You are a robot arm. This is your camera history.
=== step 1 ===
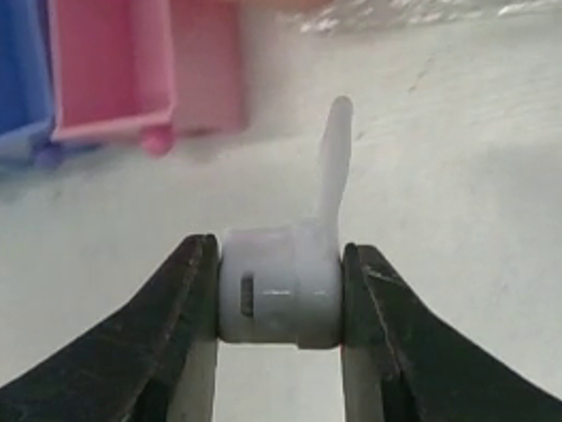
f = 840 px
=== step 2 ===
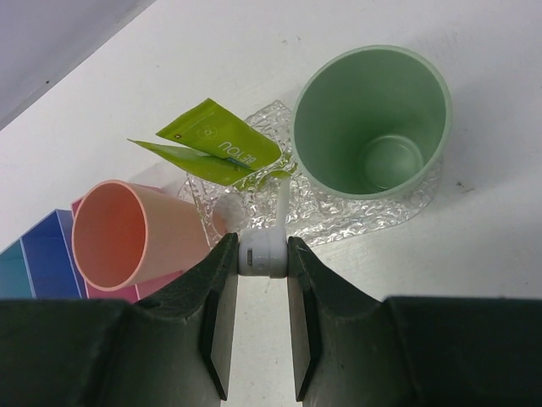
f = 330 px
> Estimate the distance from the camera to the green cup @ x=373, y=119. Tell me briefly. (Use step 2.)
0.268 m, roughly.
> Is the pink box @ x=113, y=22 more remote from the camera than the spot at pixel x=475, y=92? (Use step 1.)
yes
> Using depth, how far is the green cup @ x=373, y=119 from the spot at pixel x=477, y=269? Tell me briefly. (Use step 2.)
Around 0.147 m.
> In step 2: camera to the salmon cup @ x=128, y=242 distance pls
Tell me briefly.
Estimated at 0.319 m.
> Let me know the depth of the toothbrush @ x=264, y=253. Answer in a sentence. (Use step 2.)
Its depth is about 0.137 m.
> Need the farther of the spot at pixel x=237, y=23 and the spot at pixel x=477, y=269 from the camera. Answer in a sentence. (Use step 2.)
That's the spot at pixel x=237, y=23.
